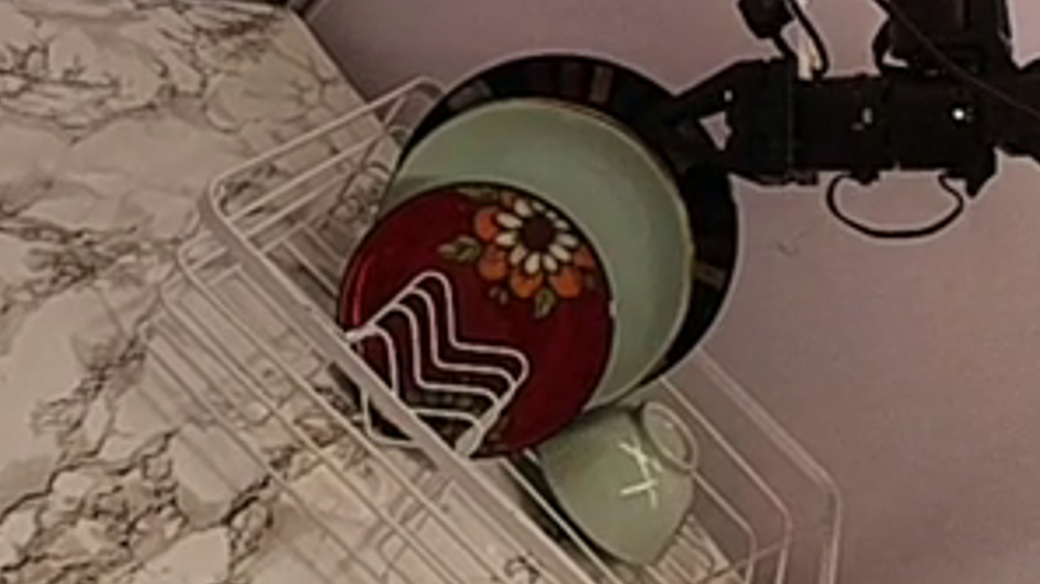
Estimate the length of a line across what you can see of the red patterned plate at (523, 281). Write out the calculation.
Real size: about 15.7 cm
Edges: (371, 227), (595, 384)
Size in pixels = sqrt((595 - 371)^2 + (384 - 227)^2) = 274 px
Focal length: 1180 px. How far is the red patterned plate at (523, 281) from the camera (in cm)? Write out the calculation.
Depth = focal length * real size / size in pixels = 1180 * 15.7 / 274 = 67.6 cm
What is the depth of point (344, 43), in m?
1.05
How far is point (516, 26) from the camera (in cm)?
96.1
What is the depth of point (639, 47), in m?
0.91
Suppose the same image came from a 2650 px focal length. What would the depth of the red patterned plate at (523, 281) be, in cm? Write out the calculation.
Depth = focal length * real size / size in pixels = 2650 * 15.7 / 274 = 151.8 cm
